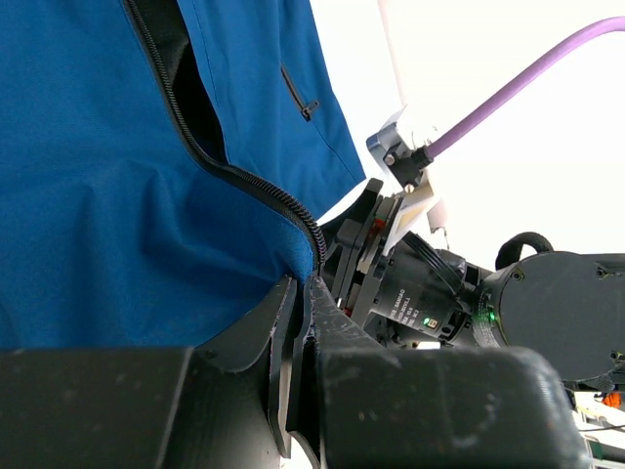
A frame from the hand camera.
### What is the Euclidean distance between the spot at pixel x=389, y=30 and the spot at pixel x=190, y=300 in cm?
66.7

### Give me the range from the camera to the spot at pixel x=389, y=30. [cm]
69.8

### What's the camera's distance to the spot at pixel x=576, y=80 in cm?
58.3

